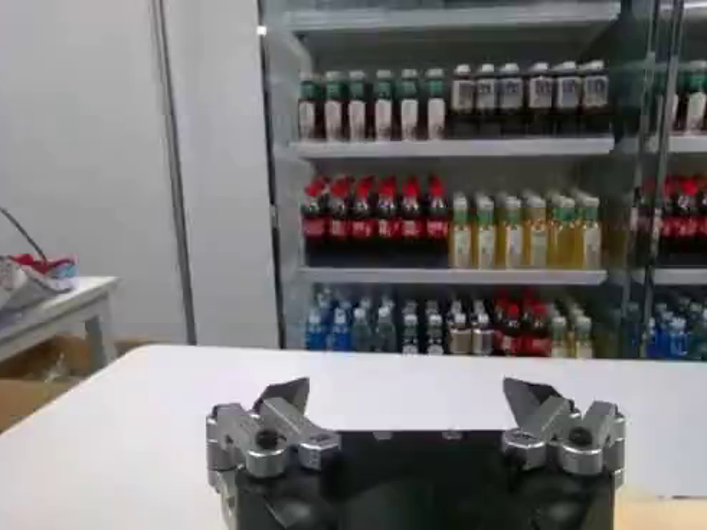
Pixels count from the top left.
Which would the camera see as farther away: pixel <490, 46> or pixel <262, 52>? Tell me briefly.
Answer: Pixel <490, 46> sits farther back.
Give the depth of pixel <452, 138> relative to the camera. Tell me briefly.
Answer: The camera is 4.3 ft from pixel <452, 138>.
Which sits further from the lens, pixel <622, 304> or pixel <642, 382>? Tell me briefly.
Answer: Pixel <622, 304> is farther.
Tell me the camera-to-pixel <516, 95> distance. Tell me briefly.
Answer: 4.2 ft from the camera.
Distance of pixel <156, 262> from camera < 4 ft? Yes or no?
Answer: no
